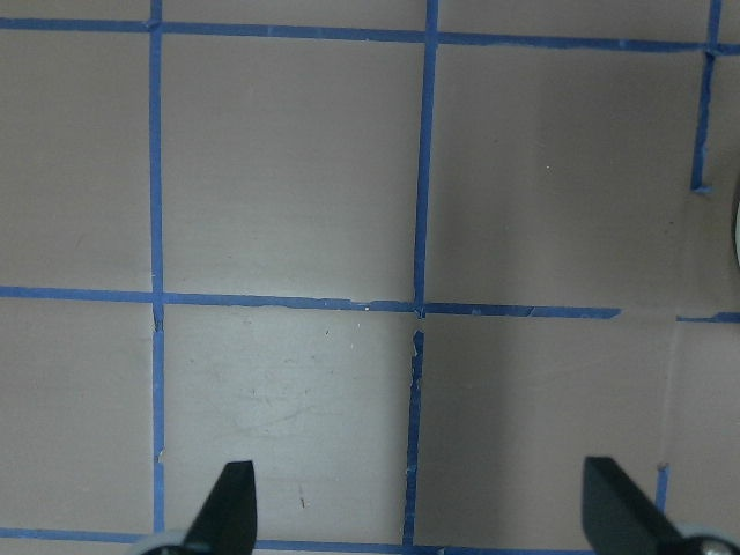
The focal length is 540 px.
Taking 100 cm as the threshold, is the spot at pixel (46, 183) beyond it from the camera?
(A) No
(B) Yes
=> A
Give me the depth of the spot at pixel (372, 415).
(A) 50 cm
(B) 81 cm
=> A
Tell me the distance between the camera and the spot at pixel (103, 269).
(A) 96 cm
(B) 49 cm
=> B
the depth at the spot at pixel (489, 513)?
(A) 33 cm
(B) 51 cm
=> B
